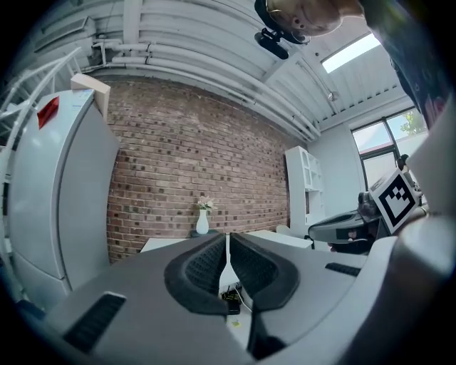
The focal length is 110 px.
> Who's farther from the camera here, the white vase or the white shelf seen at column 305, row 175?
the white shelf
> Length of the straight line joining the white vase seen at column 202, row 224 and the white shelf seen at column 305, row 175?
62.7 inches
